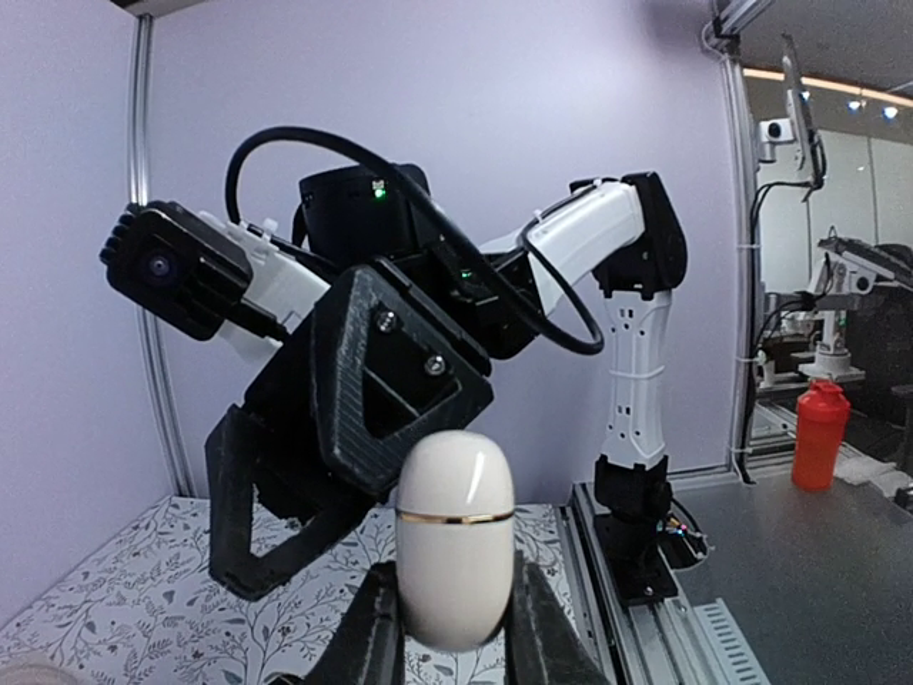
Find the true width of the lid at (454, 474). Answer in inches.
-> 0.7 inches
